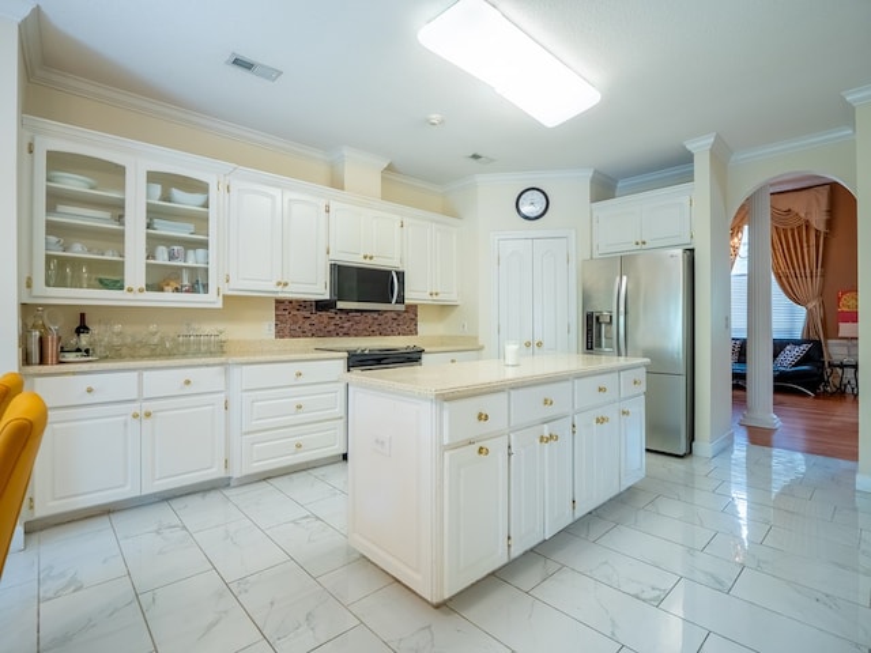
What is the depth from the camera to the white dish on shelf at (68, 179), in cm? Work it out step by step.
Opposite edges: (47, 175), (96, 185)
True size parallel to the image plane ≈ 29.0 cm
Size in the image = sqrt((96 - 47)^2 + (185 - 175)^2) = 50 px
Focal length ≈ 440 px
Depth = focal length * true size / size in the image = 440 * 29.0 / 50 = 255.2 cm
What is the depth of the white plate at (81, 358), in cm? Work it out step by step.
Opposite edges: (59, 358), (98, 358)
True size parallel to the image plane ≈ 23.3 cm
Size in the image = 98 - 59 = 39 px
Depth = focal length * true size / size in the image = 440 * 23.3 / 39 = 262.9 cm
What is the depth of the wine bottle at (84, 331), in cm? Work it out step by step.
Opposite edges: (83, 312), (84, 354)
True size parallel to the image plane ≈ 26.8 cm
Size in the image = sqrt((84 - 83)^2 + (354 - 312)^2) = 42 px
Depth = focal length * true size / size in the image = 440 * 26.8 / 42 = 280.8 cm
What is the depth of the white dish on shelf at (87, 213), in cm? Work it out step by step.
Opposite edges: (55, 209), (111, 216)
True size parallel to the image plane ≈ 34.5 cm
Size in the image = sqrt((111 - 55)^2 + (216 - 209)^2) = 56 px
Depth = focal length * true size / size in the image = 440 * 34.5 / 56 = 271.1 cm
